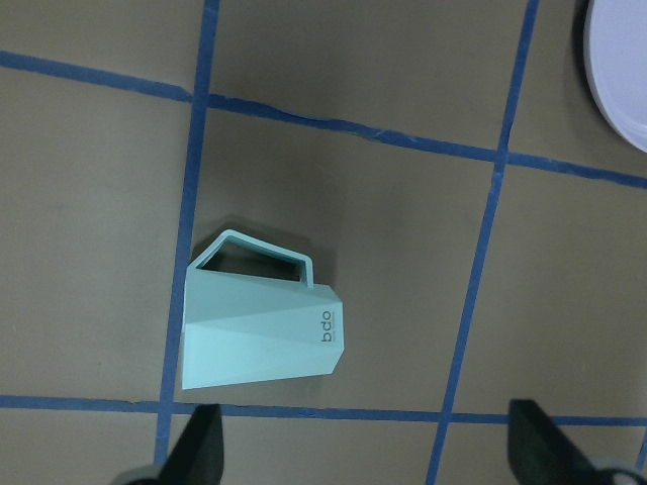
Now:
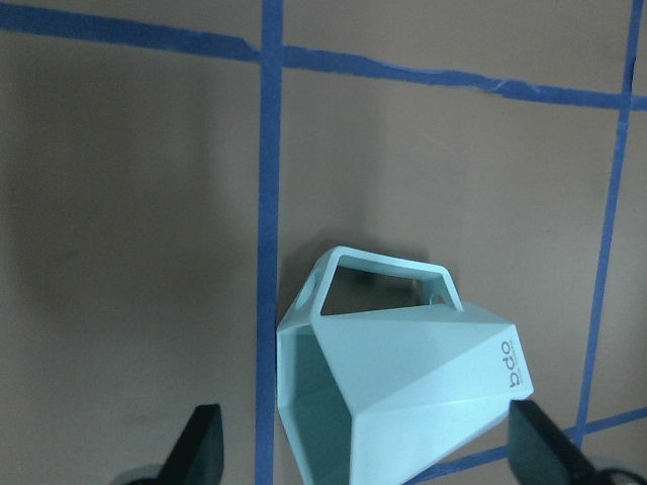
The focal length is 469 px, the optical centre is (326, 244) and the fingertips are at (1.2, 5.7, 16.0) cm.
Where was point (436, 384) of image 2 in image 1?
[257, 322]
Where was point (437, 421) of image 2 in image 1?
[255, 347]
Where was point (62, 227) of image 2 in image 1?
[57, 190]
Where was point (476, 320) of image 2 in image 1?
[312, 294]
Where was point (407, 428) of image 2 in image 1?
[229, 344]
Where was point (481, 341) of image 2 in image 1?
[305, 306]
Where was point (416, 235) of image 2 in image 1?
[300, 233]
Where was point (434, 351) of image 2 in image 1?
[264, 304]
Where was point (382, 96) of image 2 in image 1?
[280, 133]
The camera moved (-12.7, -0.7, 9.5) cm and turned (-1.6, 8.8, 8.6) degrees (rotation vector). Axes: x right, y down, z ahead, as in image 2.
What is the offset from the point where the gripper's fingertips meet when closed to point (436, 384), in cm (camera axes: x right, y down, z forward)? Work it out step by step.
Match in image 1: (257, 322)
Lens distortion: small
Without the rotation = (257, 322) rotated by (1.6, -8.8, -8.6) degrees = (194, 326)
Disparity in x = 194 − 436 = -242 px
Pixels from centre = 194 − 326 = -132 px
Depth = (focal length × move right − pixels from centre × move ahead) / disparity = (469 × (-12.7) − (-132) × 9.5) / (-242) = (-5956.3 − (-1254)) / (-242) = -4702.3 / (-242) = 19.4 cm
Right of the camera = (x − centre x) × depth / focal length = (436 − 326) × 19.4 / 469 = 4.6 cm
Down from the camera = (y − centre y) × depth / focal length = (384 − 244) × 19.4 / 469 = 5.8 cm
Offset = (right, down, depth) − fingertips = (4.6, 5.8, 19.4) − (1.2, 5.7, 16.0) = (3.4, 0.1, 3.4) cm
If I closed now, would that point be between the fingertips? no
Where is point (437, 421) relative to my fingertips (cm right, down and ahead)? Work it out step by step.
Match in image 1: (255, 347)
Lens distortion: small
Without the rotation = (255, 347) rotated by (1.6, -8.8, -8.6) degrees = (196, 352)
Disparity in x = 196 − 437 = -241 px
Pixels from centre = 196 − 326 = -130 px
Depth = (focal length × move right − pixels from centre × move ahead) / disparity = (469 × (-12.7) − (-130) × 9.5) / (-241) = (-5956.3 − (-1235)) / (-241) = -4721.3 / (-241) = 19.6 cm
Right of the camera = (x − centre x) × depth / focal length = (437 − 326) × 19.6 / 469 = 4.6 cm
Down from the camera = (y − centre y) × depth / focal length = (421 − 244) × 19.6 / 469 = 7.4 cm
Offset = (right, down, depth) − fingertips = (4.6, 7.4, 19.6) − (1.2, 5.7, 16.0) = (3.4, 1.7, 3.6) cm
If I closed now, would that point be between the fingertips? no
